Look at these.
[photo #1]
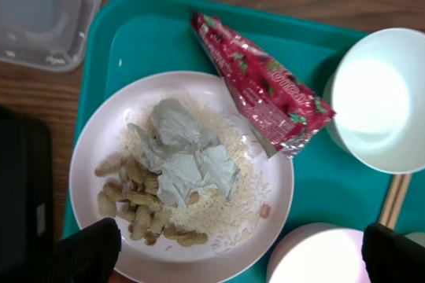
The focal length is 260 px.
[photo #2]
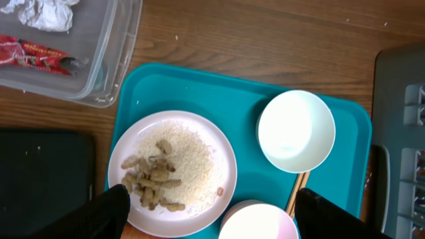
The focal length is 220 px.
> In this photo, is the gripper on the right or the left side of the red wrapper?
right
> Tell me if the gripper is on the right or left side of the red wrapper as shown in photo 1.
left
